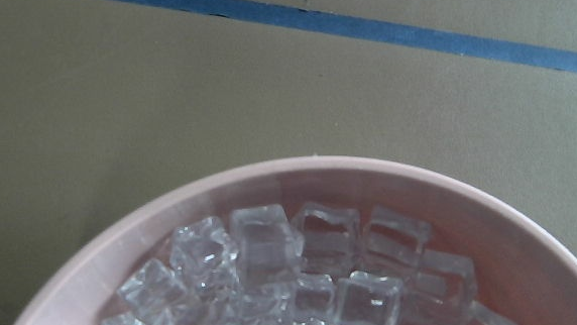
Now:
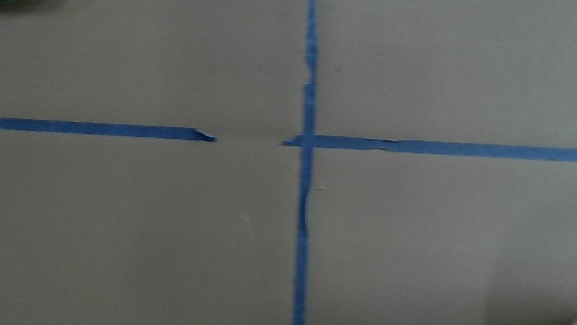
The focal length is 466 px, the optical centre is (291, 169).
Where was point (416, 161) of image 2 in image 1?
out of view
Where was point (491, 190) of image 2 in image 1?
[109, 53]
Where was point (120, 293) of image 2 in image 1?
out of view
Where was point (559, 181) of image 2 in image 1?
[218, 48]
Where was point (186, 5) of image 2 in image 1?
out of view
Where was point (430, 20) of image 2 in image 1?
out of view
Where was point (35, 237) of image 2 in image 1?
out of view
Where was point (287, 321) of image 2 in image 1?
out of view
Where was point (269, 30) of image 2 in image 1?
out of view
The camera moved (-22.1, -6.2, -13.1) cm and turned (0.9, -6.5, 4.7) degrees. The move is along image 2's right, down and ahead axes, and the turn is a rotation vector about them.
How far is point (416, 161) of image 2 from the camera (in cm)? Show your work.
In image 1: out of view, so can't triangulate
Depth ≈ 36.7 cm
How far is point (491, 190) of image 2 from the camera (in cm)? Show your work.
In image 1: (109, 53)
Lens distortion: small
Corrected for the turn = (109, 53) rotated by (-0.9, 6.5, -4.7) degrees = (160, 77)
Shift in x = 160 - 491 = -331 px
Pixels from centre = 160 - 291 = -131 px
Depth = (focal length × move right - pixels from centre × move ahead) / shift = (466 × (-22.1) - (-131) × (-13.1)) / (-331) = (-10298.6 - 1716.1) / (-331) = -12014.7 / (-331) = 36.3 cm
